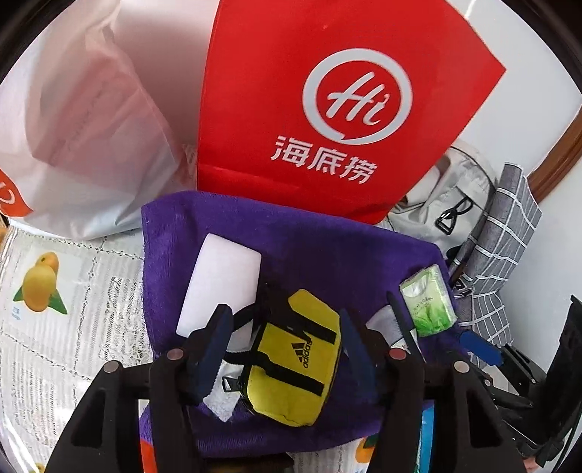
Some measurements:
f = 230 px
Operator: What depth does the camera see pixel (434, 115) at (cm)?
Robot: It's 14.8 cm away.
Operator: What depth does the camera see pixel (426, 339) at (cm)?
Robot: It's 23.5 cm away.
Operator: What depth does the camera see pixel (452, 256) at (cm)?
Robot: It's 29.5 cm away.
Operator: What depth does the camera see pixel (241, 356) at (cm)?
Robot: It's 13.3 cm away.
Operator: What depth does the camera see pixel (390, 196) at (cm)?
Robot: It's 23.6 cm away.
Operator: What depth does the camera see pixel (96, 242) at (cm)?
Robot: It's 16.6 cm away.
